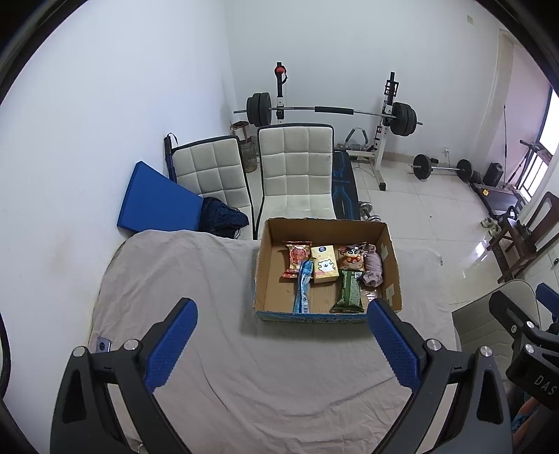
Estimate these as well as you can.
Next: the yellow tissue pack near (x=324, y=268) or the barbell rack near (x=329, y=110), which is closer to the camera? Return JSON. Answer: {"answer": "yellow tissue pack"}
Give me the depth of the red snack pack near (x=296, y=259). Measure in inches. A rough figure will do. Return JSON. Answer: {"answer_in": 22}
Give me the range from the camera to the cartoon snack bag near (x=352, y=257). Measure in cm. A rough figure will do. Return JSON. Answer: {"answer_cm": 53}
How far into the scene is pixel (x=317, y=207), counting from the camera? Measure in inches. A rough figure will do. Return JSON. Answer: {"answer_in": 46}
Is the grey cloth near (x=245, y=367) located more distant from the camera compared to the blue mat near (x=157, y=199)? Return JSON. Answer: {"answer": false}
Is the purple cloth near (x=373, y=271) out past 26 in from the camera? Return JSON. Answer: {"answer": false}
